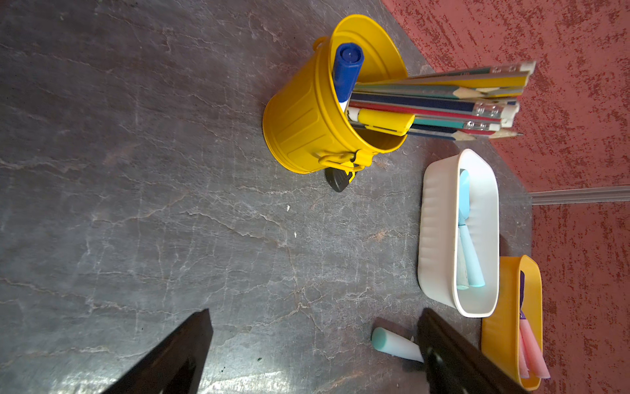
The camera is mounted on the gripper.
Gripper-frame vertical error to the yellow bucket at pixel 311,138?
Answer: For the arm to point straight at the yellow bucket at pixel 311,138, its up/down shift in the gripper frame is 4.5 cm up.
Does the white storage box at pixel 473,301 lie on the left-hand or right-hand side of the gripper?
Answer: It's right for the white storage box at pixel 473,301.
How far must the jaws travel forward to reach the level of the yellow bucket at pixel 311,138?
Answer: About 11.7 cm.
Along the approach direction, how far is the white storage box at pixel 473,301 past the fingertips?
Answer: 19.8 cm or so.
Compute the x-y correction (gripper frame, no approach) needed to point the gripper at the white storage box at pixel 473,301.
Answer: Aligning the claw with the white storage box at pixel 473,301 in the end effector's frame takes 27.6 cm to the right and 23.5 cm down.
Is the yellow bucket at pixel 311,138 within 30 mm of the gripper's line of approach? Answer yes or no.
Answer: no
